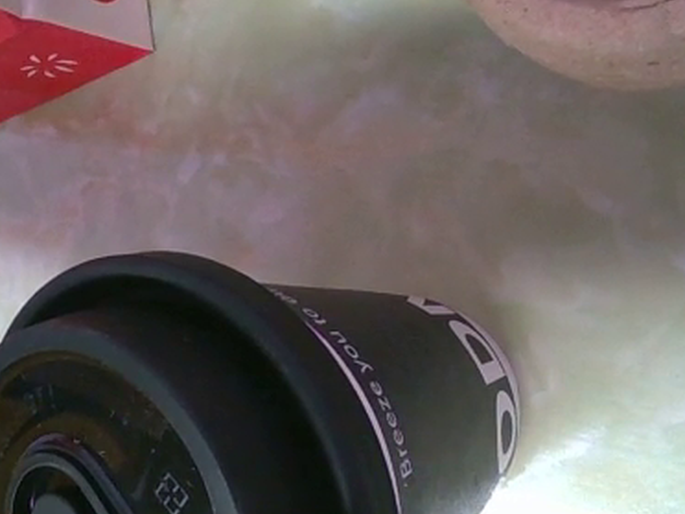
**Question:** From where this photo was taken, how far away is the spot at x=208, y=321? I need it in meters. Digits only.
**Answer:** 0.107

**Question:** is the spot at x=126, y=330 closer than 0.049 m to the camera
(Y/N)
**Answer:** N

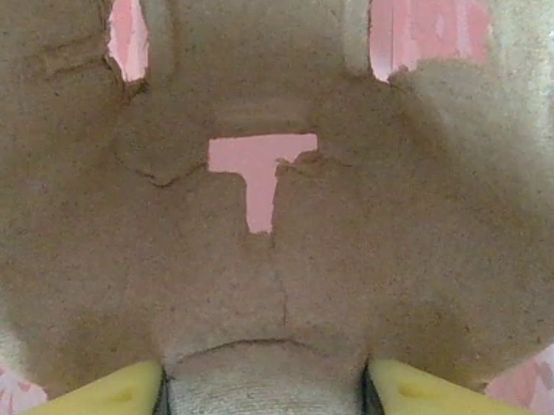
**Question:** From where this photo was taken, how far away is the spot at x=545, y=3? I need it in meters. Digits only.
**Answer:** 0.071

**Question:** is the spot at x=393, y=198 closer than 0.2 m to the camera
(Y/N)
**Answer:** Y

